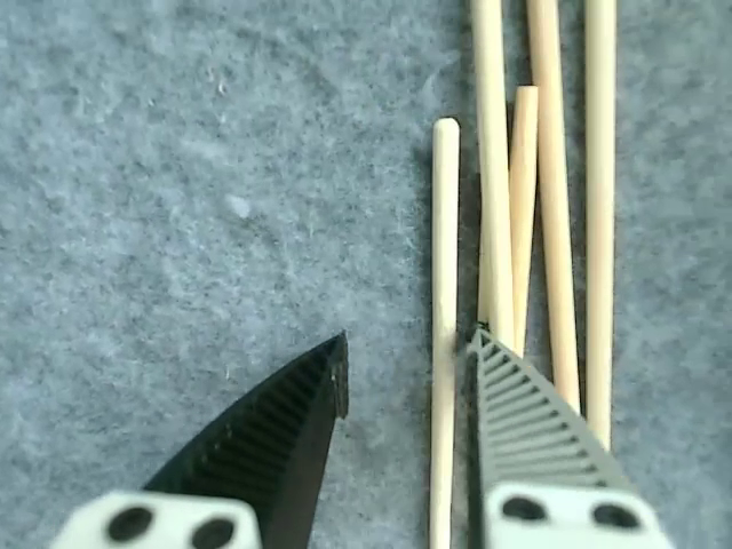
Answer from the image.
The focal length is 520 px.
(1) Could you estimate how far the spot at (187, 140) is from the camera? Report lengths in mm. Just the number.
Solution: 110
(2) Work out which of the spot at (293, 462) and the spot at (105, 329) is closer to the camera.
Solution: spot at (293, 462)
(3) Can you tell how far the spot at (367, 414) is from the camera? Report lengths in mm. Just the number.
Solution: 133
